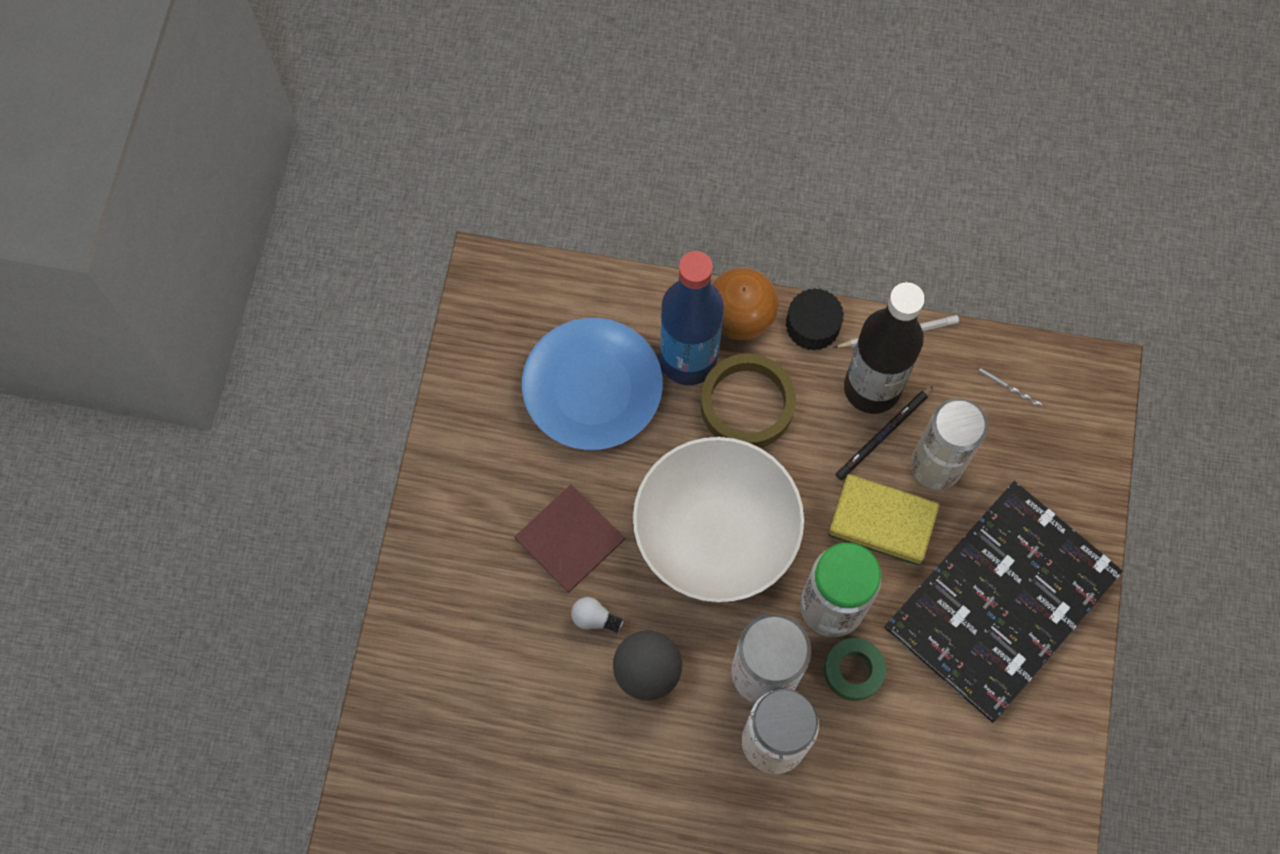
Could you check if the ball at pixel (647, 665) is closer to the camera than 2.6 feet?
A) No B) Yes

A

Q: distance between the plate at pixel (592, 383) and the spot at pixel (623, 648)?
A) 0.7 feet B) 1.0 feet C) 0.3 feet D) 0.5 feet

B

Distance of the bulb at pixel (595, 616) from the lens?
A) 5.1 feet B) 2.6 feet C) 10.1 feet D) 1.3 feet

A

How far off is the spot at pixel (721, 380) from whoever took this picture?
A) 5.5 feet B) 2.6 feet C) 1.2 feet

A

